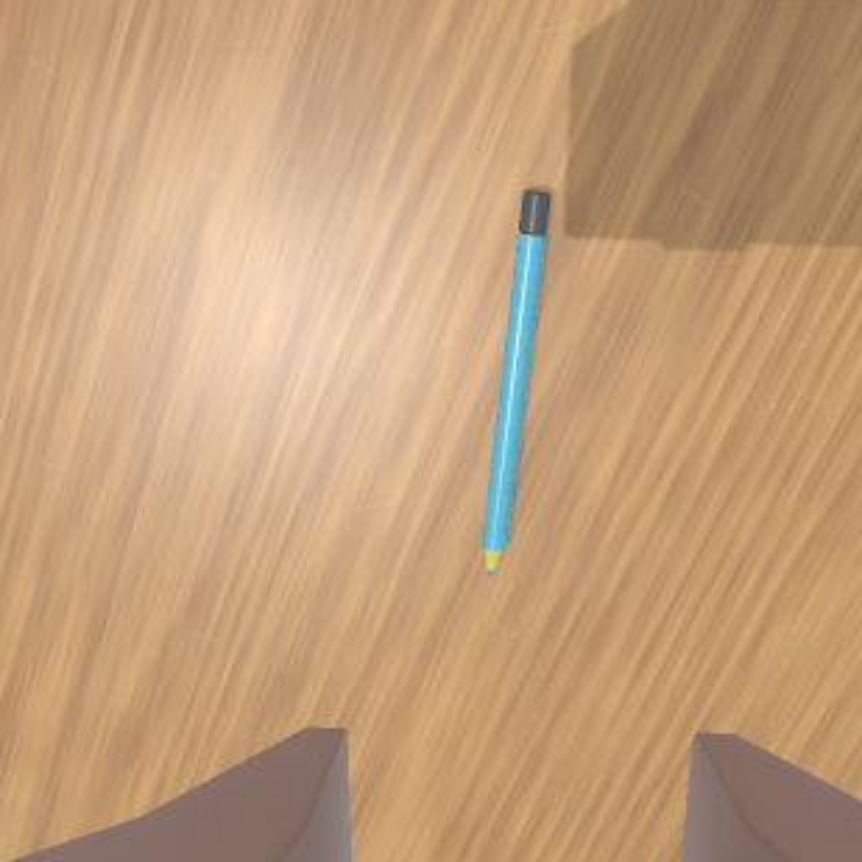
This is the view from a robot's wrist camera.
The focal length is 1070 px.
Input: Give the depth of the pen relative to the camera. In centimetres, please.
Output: around 36.9cm
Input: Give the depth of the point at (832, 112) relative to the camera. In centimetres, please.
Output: around 35.2cm
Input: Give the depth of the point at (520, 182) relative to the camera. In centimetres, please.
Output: around 35.6cm
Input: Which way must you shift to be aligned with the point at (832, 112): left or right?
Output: right
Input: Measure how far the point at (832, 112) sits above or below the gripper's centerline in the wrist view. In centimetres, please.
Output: 7.0cm up
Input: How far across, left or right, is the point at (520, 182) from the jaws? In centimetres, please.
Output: 0.6cm right
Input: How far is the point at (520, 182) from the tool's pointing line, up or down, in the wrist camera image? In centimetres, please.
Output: 4.8cm up
